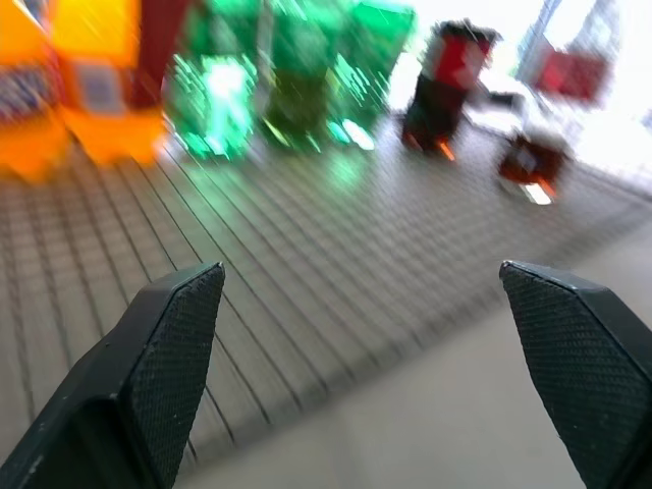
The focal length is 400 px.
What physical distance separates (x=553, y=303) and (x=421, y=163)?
0.312m

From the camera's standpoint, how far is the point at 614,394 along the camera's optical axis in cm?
6.3

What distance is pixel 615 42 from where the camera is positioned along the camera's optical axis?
0.293 meters

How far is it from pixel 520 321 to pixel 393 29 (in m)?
0.297

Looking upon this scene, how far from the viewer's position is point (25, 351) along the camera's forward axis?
15.0cm

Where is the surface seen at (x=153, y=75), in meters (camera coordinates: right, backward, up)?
(-0.107, -0.247, 0.105)

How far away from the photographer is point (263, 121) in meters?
0.333

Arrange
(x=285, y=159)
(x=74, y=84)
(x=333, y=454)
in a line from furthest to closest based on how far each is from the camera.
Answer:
(x=285, y=159)
(x=74, y=84)
(x=333, y=454)

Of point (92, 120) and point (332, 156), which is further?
point (332, 156)

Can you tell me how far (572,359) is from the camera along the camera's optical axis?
0.074m

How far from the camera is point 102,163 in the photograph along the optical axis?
266mm

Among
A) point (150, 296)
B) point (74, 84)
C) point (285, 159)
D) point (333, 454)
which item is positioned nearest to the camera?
point (150, 296)

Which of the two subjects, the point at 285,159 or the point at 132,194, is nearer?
the point at 132,194

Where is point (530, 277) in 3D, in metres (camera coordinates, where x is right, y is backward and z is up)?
(0.045, -0.088, -0.007)

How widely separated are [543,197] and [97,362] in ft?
1.183

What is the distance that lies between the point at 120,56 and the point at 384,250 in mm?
191

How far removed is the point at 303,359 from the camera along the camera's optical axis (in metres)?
0.166

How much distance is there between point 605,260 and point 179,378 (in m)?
0.293

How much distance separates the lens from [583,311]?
72mm

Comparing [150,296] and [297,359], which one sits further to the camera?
[297,359]

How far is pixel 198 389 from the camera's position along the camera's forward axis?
81mm

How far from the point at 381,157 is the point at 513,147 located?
0.117 metres

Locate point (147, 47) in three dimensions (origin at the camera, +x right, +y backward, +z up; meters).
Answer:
(-0.106, -0.237, 0.118)
